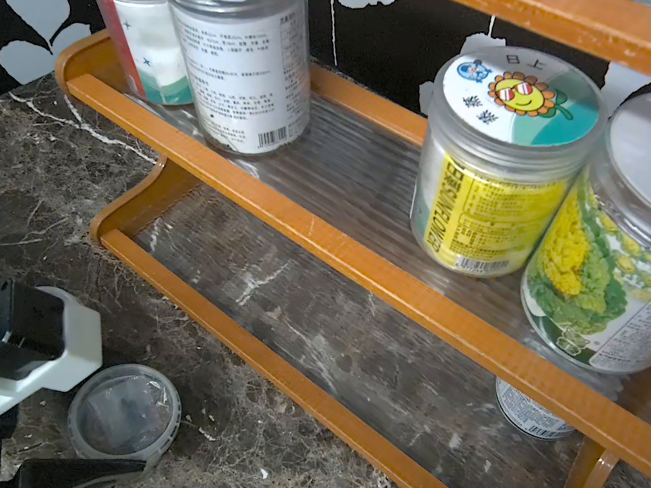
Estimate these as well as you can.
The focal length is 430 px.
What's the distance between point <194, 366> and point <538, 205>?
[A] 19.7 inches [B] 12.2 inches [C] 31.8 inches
B
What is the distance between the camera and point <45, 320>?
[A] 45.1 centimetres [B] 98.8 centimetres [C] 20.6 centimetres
C
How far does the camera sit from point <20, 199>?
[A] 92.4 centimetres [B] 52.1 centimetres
B
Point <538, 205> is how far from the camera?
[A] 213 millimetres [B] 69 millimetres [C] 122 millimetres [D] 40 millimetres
A
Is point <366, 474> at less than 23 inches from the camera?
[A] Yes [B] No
A
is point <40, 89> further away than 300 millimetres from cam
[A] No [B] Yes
B
